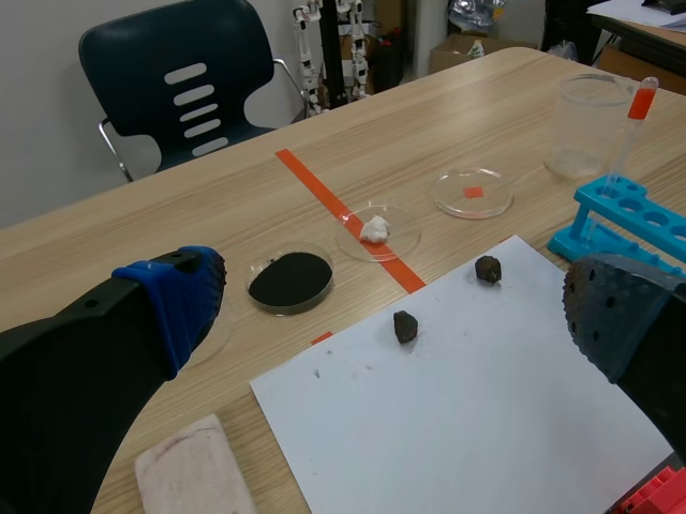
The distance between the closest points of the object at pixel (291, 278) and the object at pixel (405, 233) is 19mm.
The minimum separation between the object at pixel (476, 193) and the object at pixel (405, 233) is 36mm.
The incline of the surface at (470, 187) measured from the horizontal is 1 deg.
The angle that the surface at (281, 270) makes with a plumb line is 87 deg.
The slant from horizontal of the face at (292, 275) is 3 deg.
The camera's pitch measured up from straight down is 46 deg.
